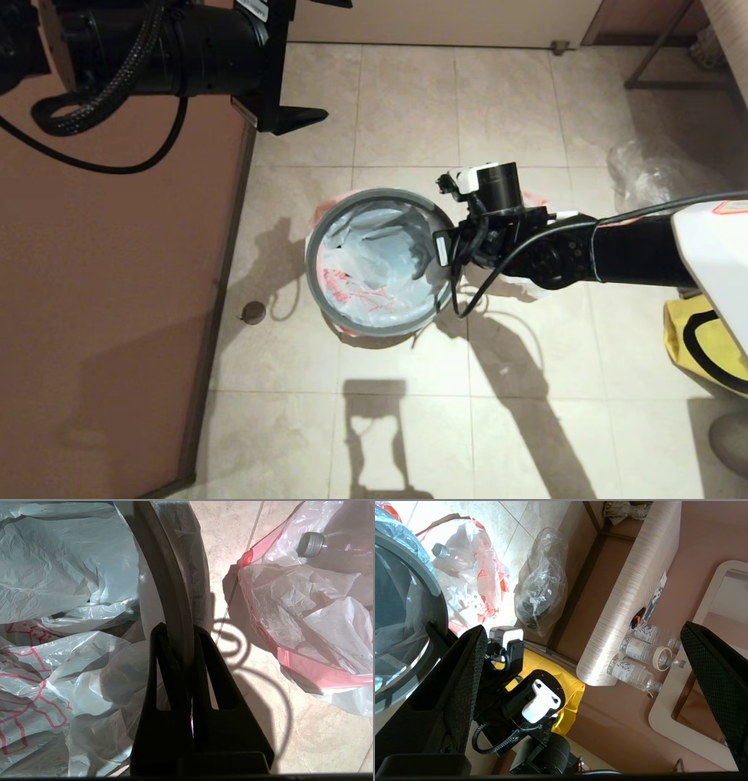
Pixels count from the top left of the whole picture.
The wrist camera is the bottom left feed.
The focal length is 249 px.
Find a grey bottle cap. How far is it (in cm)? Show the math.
Location: (310, 544)
Edges: (306, 557), (314, 532)
Span in the image = sqrt((314 - 306)^2 + (557 - 532)^2) = 26 px
Physical span ≈ 3.0 cm
Distance = focal length * physical span / span in the image = 249 * 3.0 / 26 = 28.7 cm
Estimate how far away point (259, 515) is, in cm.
32.5
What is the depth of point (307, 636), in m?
0.167
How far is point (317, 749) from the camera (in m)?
0.415
